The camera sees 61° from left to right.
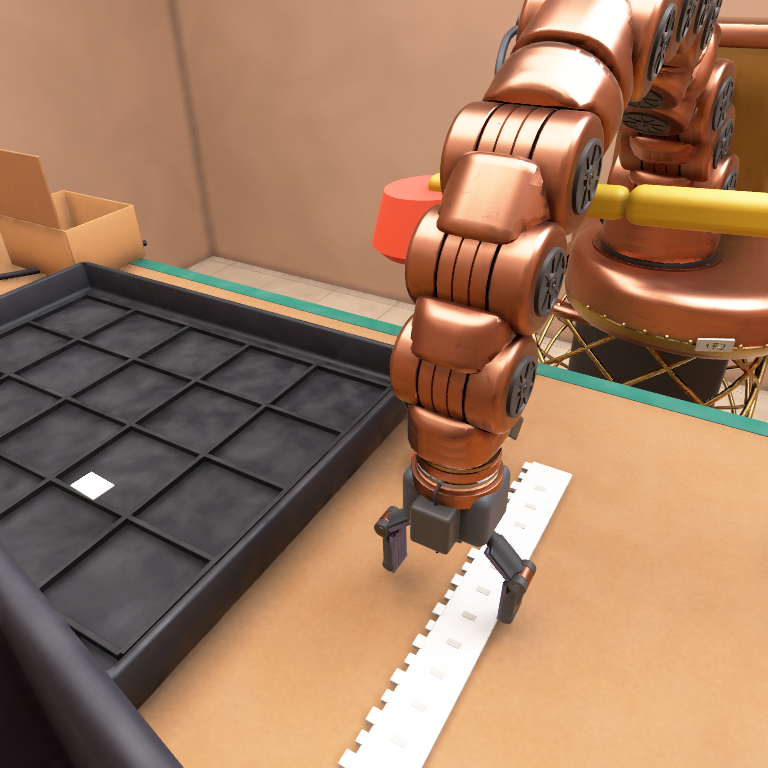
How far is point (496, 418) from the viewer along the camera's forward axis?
40.8 centimetres

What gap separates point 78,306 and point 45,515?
502 mm

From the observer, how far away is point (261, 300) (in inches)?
42.93

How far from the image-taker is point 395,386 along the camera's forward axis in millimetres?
441

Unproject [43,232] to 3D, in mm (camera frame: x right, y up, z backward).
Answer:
(-589, 262, -1125)

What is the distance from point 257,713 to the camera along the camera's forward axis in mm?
493

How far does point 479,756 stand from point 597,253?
0.70m

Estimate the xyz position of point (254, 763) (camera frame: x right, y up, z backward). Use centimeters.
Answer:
(-9.2, -26.9, -46.2)

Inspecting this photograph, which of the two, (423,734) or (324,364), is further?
(324,364)

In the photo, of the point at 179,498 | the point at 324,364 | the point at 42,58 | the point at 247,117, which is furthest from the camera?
the point at 247,117

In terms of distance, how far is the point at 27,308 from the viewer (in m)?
1.03

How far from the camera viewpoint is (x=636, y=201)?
0.51m

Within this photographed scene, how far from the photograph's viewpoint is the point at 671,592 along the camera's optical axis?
58.2cm

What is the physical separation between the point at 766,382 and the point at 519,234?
6.973 feet

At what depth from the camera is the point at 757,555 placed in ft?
2.02

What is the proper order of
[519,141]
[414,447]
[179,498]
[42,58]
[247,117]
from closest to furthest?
[519,141], [414,447], [179,498], [42,58], [247,117]

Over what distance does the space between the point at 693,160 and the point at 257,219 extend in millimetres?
2386

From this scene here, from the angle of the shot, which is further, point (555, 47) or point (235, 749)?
point (235, 749)

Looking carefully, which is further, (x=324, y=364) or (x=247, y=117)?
(x=247, y=117)

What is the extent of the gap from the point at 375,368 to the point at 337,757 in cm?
50.2

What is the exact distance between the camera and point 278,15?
240.6 centimetres

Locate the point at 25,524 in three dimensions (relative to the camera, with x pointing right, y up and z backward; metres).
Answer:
(-0.358, -0.140, -0.650)

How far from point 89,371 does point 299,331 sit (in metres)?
0.29
